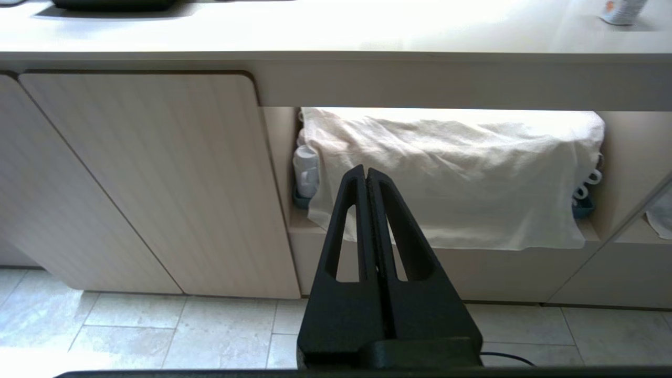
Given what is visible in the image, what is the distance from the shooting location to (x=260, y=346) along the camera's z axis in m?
1.102

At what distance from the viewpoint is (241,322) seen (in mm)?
1150

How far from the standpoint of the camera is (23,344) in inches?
44.47

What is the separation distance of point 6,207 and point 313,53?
91.5 cm

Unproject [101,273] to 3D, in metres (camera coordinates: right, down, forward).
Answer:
(-0.781, 0.270, 1.118)

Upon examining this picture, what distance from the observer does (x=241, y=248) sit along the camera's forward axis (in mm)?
935

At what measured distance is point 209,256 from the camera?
0.984 metres

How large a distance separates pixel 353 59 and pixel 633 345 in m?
1.281

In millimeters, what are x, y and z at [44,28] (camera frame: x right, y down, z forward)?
(-523, -293, 605)

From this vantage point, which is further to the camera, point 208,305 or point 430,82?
point 208,305

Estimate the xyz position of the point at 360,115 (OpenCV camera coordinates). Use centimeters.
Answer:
(5.9, -19.3, 85.7)

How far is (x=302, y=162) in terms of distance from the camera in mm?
846

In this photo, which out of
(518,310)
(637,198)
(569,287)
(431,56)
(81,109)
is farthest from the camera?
(518,310)

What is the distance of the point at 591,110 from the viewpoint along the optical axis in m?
0.579

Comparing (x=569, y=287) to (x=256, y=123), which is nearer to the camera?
(x=256, y=123)

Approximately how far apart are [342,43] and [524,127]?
54.6 centimetres

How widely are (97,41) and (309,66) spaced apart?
0.359 m

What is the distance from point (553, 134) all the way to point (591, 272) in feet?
1.534

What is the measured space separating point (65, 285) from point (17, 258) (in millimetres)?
228

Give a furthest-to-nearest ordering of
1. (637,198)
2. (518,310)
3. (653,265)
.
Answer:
(518,310) → (653,265) → (637,198)

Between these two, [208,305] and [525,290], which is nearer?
[525,290]

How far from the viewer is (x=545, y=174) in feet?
2.677

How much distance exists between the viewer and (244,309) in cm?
117.6
